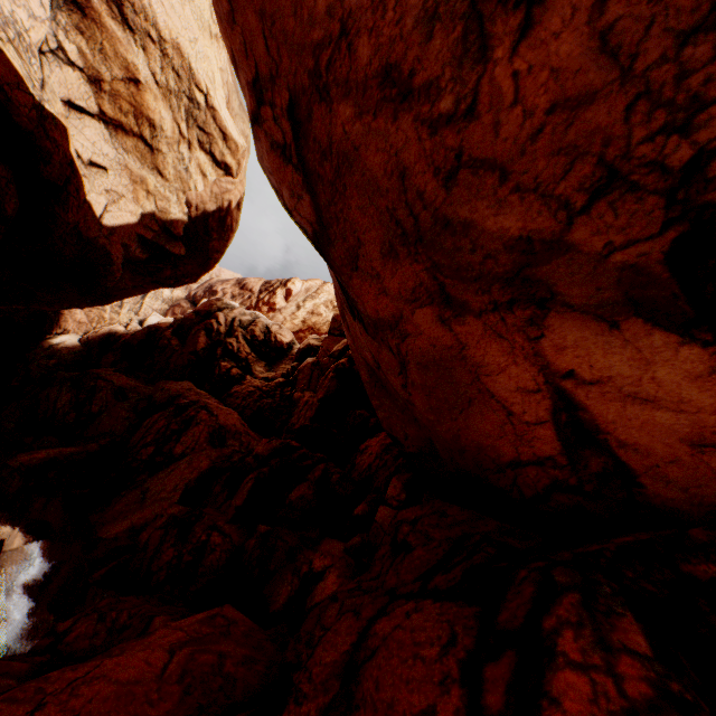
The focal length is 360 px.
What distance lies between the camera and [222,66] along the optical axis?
2108cm

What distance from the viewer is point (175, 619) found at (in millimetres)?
9773

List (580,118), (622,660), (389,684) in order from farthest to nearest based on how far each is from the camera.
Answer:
(389,684), (580,118), (622,660)

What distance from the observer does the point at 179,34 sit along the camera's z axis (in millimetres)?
16594

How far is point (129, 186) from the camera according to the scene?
60.1ft

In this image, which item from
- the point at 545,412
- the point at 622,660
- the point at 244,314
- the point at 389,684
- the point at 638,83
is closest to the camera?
the point at 622,660

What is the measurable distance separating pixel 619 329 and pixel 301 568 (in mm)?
11411

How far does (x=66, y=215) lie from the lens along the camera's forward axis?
14578 mm

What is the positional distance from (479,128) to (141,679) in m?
12.0

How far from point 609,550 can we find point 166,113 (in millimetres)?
23641

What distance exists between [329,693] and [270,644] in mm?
4744

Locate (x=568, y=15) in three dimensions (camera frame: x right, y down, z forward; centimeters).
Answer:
(221, -359, 375)

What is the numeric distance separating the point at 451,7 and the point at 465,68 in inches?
25.3

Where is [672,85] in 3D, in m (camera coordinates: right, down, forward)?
(3.04, -2.63, 3.45)

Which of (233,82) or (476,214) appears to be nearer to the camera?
(476,214)

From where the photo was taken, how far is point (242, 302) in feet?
139

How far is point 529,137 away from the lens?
431cm

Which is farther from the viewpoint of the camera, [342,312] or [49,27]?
[49,27]

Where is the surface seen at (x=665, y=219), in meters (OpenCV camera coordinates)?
(3.43, -1.54, 3.99)

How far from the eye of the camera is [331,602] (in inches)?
290

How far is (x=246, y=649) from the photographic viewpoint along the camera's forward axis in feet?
28.4

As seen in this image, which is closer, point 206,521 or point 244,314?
point 206,521

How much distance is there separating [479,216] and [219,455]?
780 inches
